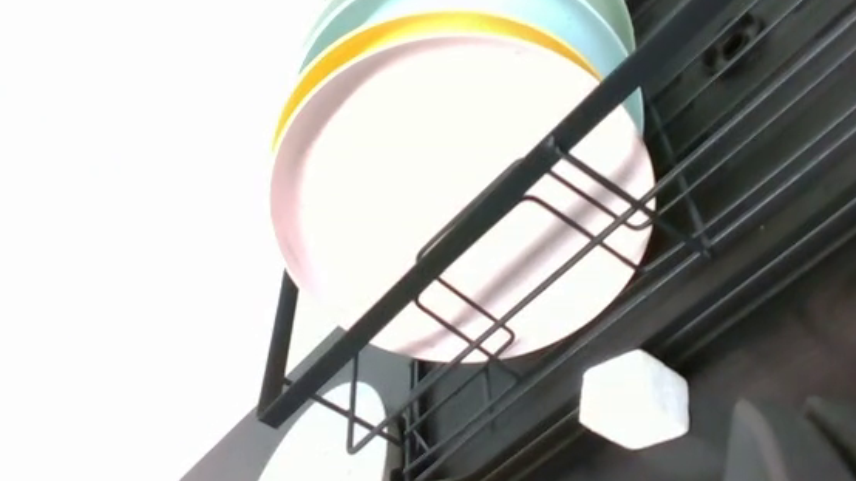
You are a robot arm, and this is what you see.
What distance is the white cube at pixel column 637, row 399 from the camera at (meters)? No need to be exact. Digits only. 0.42
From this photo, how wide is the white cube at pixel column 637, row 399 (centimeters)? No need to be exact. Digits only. 5
